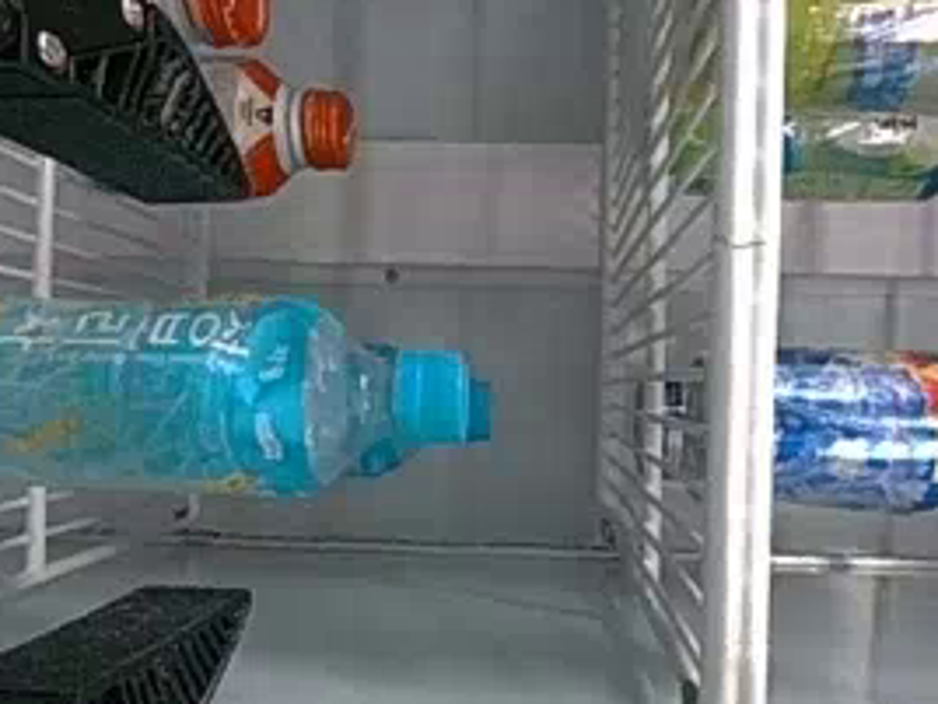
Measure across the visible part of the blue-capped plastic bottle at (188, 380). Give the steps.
Real span ~ 5.5 cm
Opposite edges: (187, 487), (189, 305)
Apparent span = sqrt((189 - 187)**2 + (487 - 305)**2) = 182 px
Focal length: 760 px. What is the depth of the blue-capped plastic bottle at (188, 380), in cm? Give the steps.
Depth = focal length * real span / apparent span = 760 * 5.5 / 182 = 23.0 cm
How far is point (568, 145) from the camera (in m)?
0.52
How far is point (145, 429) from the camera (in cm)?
21.9
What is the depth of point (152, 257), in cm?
48.8
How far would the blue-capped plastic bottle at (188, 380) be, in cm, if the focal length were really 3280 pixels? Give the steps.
Depth = focal length * real span / apparent span = 3280 * 5.5 / 182 = 99.1 cm
